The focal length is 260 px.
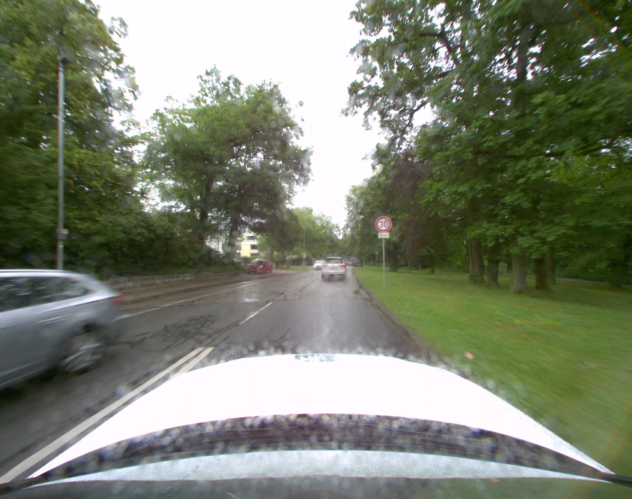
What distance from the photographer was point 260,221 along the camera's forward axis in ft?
88.8

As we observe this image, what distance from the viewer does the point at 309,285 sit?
573 inches

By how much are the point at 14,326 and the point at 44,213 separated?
8.12 meters

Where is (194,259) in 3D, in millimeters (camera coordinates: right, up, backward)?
(-8732, -728, -18449)

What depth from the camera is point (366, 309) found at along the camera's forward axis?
7.56 metres

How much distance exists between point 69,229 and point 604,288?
28349 mm

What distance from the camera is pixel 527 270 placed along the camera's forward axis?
441 inches

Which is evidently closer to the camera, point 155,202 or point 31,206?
point 31,206

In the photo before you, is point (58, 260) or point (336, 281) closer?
point (58, 260)

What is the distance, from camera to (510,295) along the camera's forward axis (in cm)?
1017

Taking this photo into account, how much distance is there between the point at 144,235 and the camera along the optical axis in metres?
12.4

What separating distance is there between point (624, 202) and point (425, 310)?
16858mm

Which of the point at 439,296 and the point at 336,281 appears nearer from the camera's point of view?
the point at 439,296

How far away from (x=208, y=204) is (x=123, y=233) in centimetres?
866

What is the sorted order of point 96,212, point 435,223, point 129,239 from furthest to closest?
1. point 435,223
2. point 129,239
3. point 96,212

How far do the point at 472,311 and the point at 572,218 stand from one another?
6335mm

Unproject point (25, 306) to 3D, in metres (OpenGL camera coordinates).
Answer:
(-3.56, -0.69, -3.10)

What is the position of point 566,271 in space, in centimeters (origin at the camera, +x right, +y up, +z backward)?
(2622, -230, -2778)

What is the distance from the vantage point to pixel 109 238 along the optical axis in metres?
11.0

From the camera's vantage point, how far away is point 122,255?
12029 mm

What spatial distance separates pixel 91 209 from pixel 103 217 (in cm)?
100

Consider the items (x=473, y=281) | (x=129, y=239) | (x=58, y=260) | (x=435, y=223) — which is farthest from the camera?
(x=435, y=223)

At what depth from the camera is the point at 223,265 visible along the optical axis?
24487mm
